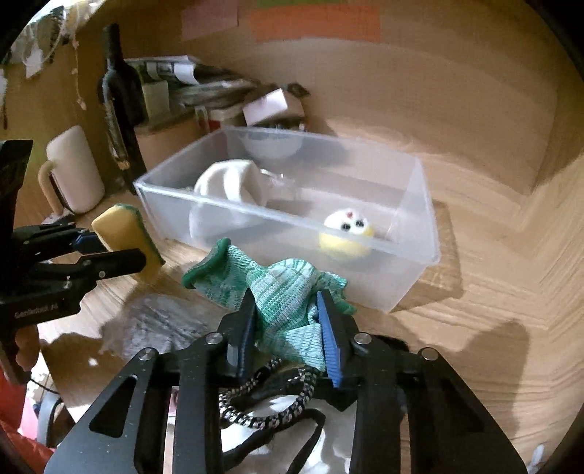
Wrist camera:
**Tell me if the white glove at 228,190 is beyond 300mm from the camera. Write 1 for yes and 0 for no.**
0

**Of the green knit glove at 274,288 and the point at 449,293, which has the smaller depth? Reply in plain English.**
That's the green knit glove at 274,288.

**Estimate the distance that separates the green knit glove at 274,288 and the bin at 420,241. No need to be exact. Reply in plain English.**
Straight line: 111mm.

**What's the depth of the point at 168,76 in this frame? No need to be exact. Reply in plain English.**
Approximately 236mm.

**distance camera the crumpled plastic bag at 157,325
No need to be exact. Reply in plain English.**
The crumpled plastic bag at 157,325 sits about 120mm away.

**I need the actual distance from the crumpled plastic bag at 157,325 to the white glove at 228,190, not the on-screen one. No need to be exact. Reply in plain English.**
That's roughly 136mm.

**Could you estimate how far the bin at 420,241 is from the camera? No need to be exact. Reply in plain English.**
I'd estimate 143mm.

